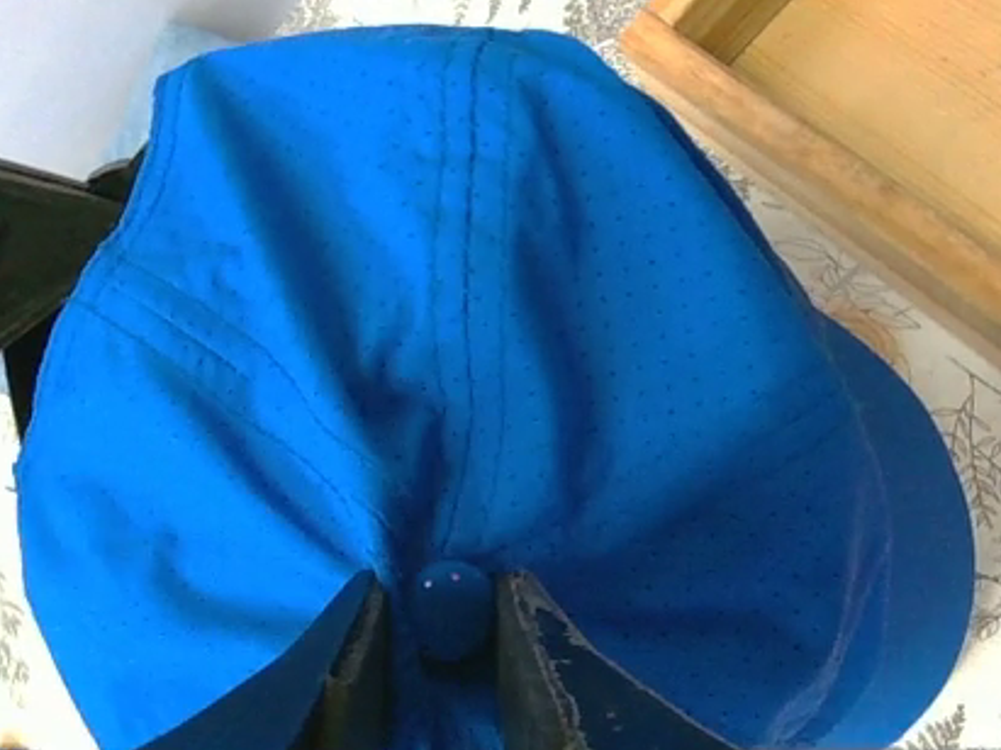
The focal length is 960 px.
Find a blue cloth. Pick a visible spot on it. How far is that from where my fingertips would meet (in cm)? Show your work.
Where the fingertips would meet: pixel (445, 585), depth ≈ 14.9 cm
Blue cloth: pixel (427, 303), depth ≈ 15.5 cm
Ahead = object depth - fingertip depth = 15.5 - 14.9 = 0.6 cm
Right of the fingertips ≈ -0.3 cm
Down from the fingertips ≈ -4.5 cm
Distance = √(ahead² + right² + down²) = √(0.6² + (-0.3)² + (-4.5)²) = 4.5 cm
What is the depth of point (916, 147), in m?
0.346
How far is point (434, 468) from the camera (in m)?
0.151
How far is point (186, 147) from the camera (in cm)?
17.5
